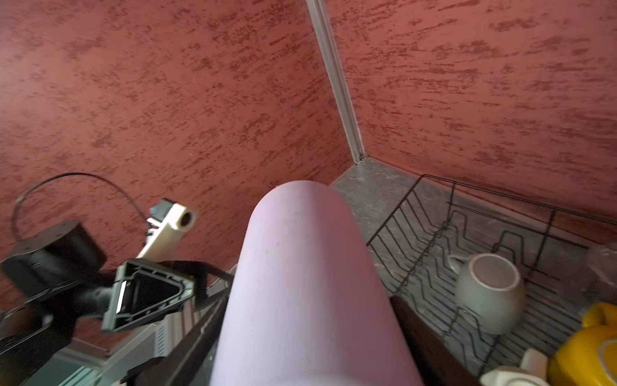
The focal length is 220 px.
**Point (57, 311) — depth? Tell me briefly.**
262 millimeters from the camera.

**Point (154, 244) — depth? Tell me briefly.**
291 millimeters from the camera.

**Point (90, 335) — depth? Tell me briefly.**
600 millimeters from the camera.

